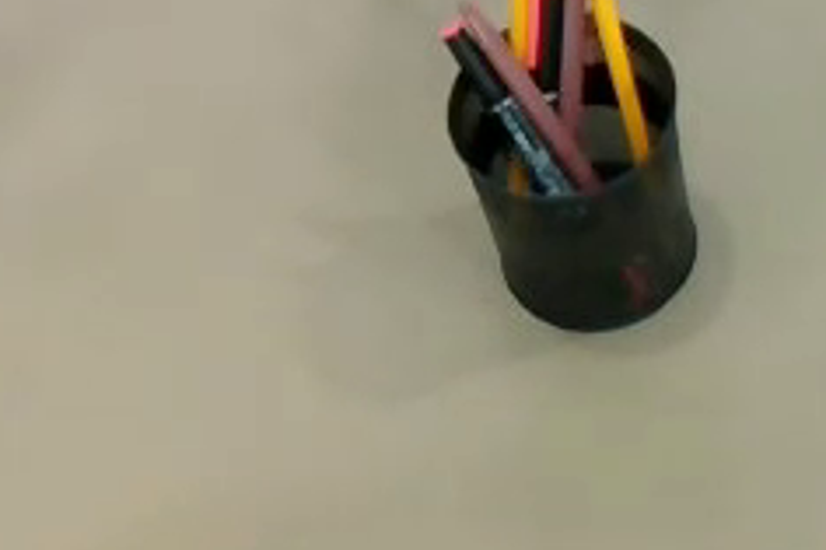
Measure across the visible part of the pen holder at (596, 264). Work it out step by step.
Real span ~ 7.4 cm
Edges: (487, 219), (681, 161)
Apparent span = sqrt((681 - 487)**2 + (219 - 161)**2) = 202 px
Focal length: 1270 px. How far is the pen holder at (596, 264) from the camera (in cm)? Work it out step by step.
Depth = focal length * real span / apparent span = 1270 * 7.4 / 202 = 46.5 cm
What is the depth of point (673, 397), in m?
0.485
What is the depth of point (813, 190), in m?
0.526
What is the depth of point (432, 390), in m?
0.501
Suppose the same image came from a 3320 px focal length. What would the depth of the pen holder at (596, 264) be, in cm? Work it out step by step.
Depth = focal length * real span / apparent span = 3320 * 7.4 / 202 = 121.6 cm
